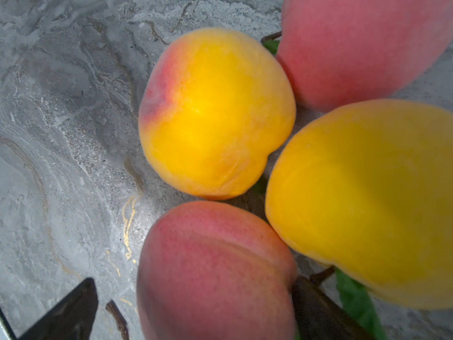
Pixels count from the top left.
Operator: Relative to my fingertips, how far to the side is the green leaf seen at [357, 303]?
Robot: About 6.4 cm to the right, I think.
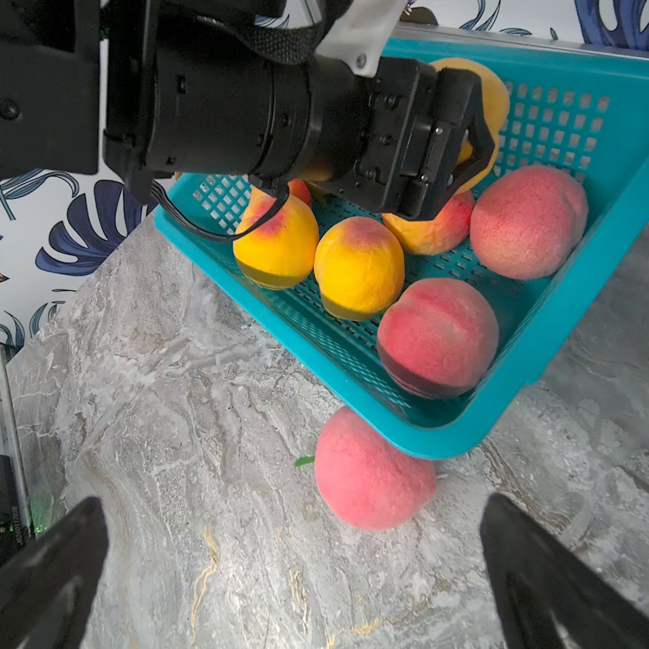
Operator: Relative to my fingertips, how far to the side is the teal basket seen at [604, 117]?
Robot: About 20.2 cm to the right, I think.
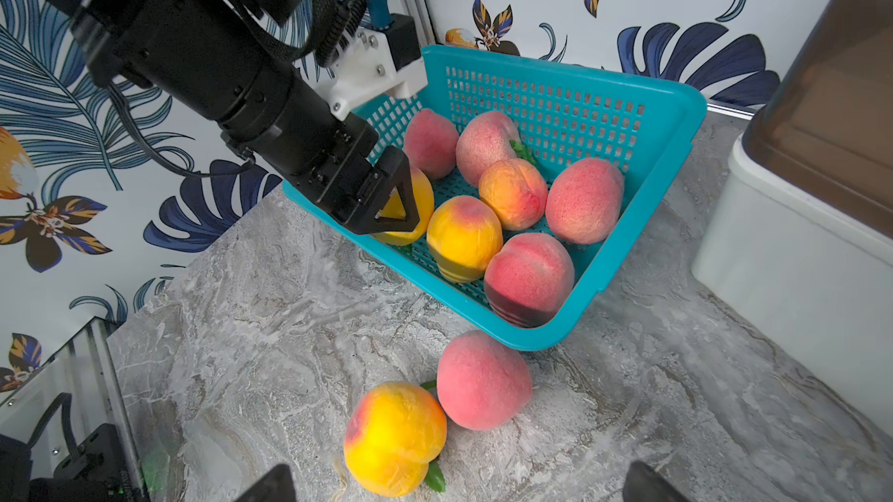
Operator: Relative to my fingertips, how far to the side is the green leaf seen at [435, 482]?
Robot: About 2.4 cm to the left, I think.
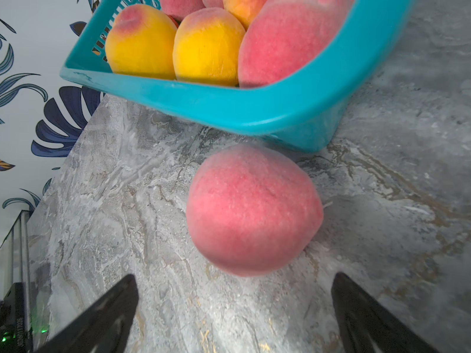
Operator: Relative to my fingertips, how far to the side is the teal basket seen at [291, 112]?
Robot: About 1.3 cm to the right, I think.
